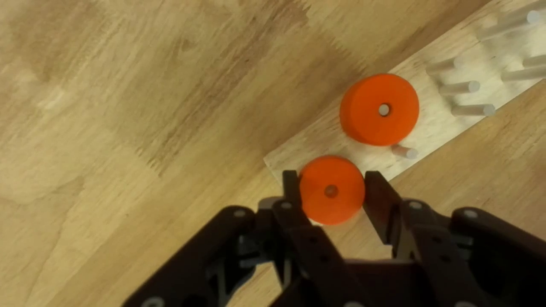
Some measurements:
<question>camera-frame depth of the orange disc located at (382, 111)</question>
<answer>16.1 cm</answer>
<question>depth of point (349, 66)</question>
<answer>18.7 cm</answer>
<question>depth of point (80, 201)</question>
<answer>19.4 cm</answer>
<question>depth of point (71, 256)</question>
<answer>19.8 cm</answer>
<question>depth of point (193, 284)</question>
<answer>8.5 cm</answer>
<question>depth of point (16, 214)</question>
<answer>19.4 cm</answer>
